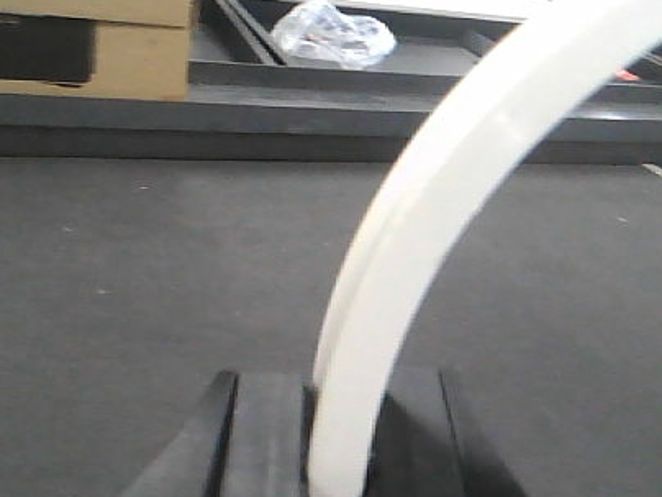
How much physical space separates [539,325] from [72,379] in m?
0.439

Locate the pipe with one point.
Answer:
[439, 164]

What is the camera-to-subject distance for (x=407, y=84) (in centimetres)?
132.5

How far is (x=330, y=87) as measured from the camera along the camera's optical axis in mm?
1267

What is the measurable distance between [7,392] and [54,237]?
0.228 m

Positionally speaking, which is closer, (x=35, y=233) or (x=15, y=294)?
(x=15, y=294)

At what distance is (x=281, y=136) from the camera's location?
1.017m

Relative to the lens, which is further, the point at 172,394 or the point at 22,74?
the point at 22,74

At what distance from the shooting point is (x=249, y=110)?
97.4 centimetres

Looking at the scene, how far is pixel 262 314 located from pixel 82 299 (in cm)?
15.8

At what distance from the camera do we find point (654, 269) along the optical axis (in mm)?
949

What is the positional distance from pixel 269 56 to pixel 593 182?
2.330 ft

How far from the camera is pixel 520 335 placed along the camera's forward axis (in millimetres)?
781

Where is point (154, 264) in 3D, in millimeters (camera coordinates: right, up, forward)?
(-168, -16, 775)

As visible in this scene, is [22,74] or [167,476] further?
[22,74]

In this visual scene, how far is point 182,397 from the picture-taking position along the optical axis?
0.623m

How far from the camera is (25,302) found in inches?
27.16

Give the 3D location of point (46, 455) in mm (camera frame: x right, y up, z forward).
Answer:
(-189, -137, 550)
